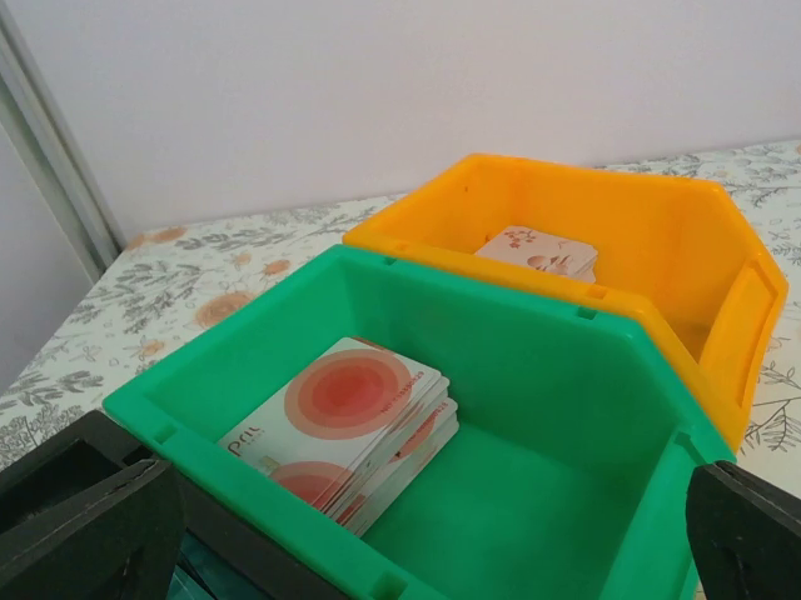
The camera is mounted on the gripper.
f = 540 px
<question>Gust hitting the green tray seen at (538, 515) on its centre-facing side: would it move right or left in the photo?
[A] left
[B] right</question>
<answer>[B] right</answer>
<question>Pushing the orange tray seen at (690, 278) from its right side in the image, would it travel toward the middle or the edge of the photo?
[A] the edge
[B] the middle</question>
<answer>[B] the middle</answer>
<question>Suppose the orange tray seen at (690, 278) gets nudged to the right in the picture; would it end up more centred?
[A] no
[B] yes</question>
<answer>[A] no</answer>
